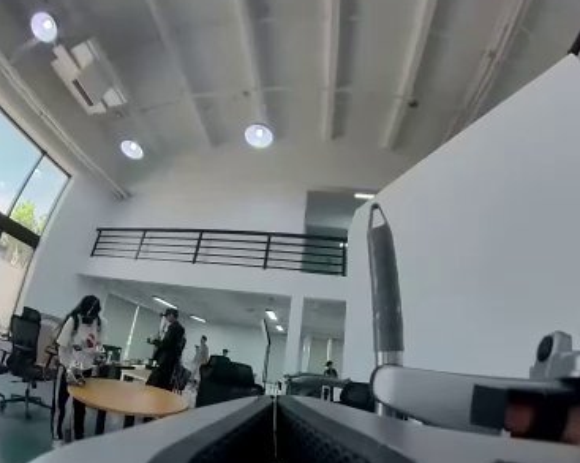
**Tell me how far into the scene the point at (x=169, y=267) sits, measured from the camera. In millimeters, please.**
around 4826 mm

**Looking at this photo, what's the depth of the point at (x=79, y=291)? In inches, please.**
around 189 in

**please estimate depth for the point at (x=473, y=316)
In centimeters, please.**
around 90 cm

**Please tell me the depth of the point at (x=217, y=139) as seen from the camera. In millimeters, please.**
around 6462 mm

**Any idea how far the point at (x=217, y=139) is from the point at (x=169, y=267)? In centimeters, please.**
around 378 cm

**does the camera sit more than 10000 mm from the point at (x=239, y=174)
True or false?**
false

